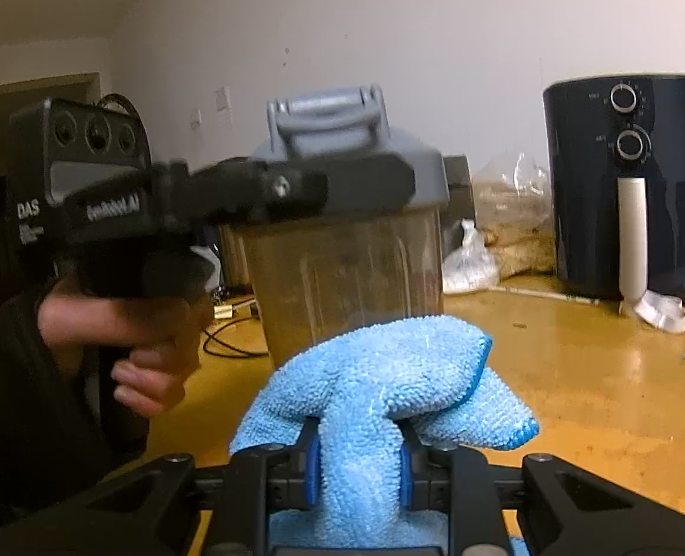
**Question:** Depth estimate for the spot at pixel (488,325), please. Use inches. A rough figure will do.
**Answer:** 19 inches.

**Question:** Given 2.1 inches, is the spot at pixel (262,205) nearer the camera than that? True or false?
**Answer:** False.

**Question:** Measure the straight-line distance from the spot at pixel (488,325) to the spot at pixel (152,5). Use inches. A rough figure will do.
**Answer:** 96 inches.

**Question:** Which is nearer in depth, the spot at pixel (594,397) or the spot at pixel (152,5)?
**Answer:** The spot at pixel (594,397).

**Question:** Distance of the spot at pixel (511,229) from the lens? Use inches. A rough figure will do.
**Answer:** 32 inches.

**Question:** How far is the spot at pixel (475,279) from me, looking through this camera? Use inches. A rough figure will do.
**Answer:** 24 inches.

